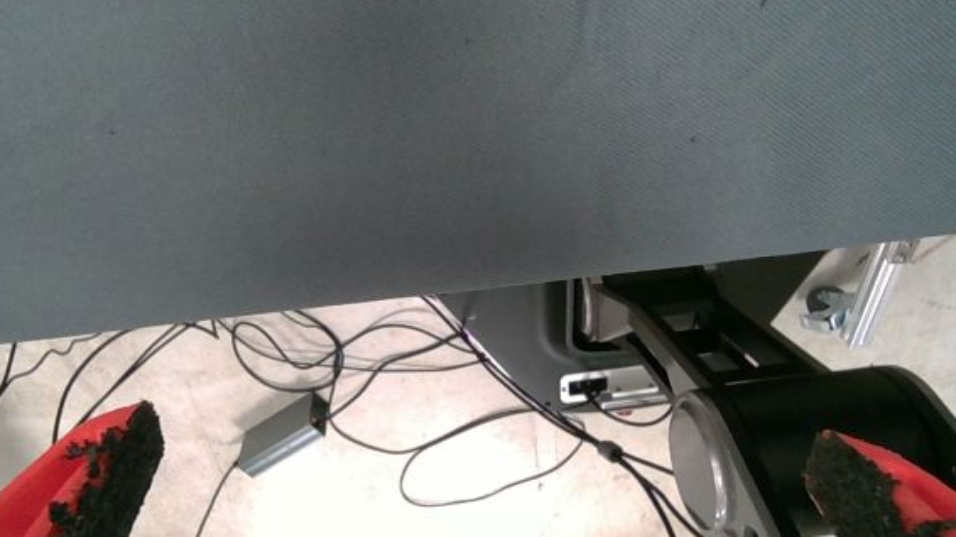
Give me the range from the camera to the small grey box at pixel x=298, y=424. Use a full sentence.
The distance from the camera to the small grey box at pixel x=298, y=424 is 1347mm.

